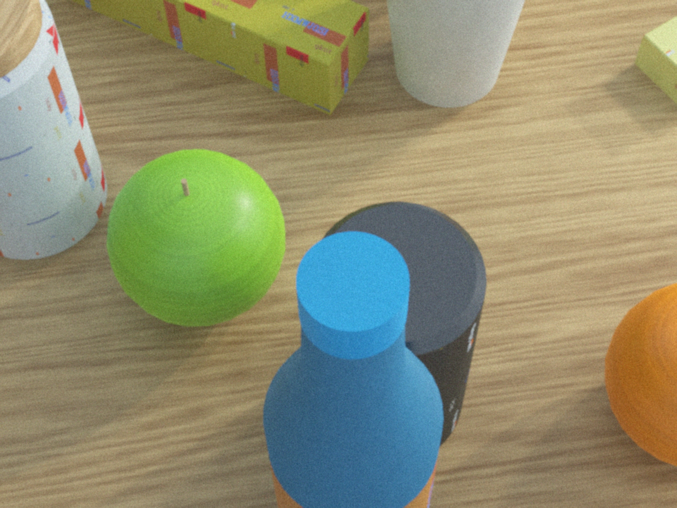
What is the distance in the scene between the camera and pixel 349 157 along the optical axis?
1.995ft

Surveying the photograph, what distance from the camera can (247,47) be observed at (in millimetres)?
609

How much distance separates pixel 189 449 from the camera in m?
0.530

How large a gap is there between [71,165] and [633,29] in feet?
1.042

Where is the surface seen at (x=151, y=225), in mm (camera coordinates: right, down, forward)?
(-80, -12, 505)

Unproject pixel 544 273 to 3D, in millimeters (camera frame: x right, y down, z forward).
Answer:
(101, 9, 573)

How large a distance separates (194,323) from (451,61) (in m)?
0.183

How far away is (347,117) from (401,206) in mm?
181

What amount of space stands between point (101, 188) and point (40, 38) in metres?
0.115

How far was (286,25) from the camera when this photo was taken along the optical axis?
0.597 m

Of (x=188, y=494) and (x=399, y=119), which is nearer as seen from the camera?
(x=188, y=494)

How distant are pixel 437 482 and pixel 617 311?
12.3cm

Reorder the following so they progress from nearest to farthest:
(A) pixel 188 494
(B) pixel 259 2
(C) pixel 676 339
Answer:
(C) pixel 676 339
(A) pixel 188 494
(B) pixel 259 2

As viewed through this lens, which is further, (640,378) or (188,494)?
(188,494)

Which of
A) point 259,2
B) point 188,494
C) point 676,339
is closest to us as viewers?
point 676,339

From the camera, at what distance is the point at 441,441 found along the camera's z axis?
520 millimetres

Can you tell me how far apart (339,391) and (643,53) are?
361 mm

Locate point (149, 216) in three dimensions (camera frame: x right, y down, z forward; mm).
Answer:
(-82, -16, 507)

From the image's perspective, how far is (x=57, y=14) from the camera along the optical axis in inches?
25.92

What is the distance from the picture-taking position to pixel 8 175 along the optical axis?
20.15 inches

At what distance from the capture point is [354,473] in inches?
14.42

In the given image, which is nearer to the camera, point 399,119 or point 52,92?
point 52,92

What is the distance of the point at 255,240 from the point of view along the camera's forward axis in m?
0.513
